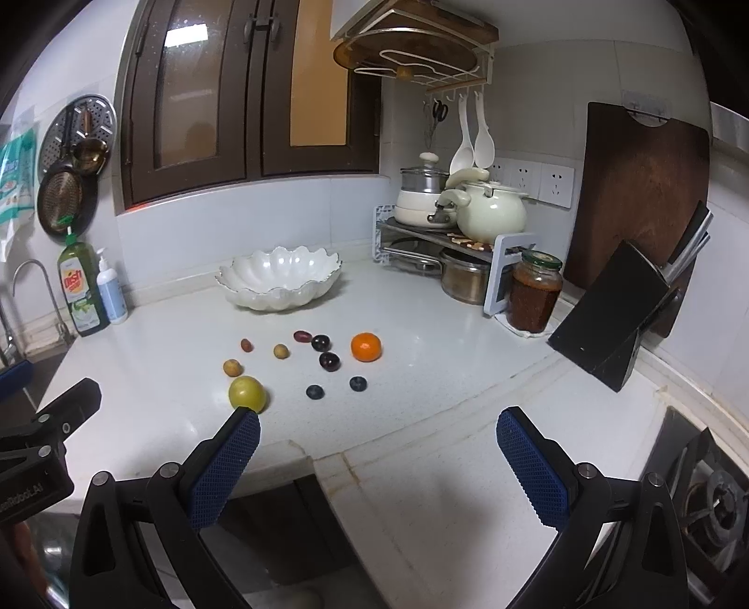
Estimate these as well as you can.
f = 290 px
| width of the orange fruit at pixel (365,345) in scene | 4.5 cm. |
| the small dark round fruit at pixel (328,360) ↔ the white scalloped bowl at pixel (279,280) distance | 36.3 cm. |
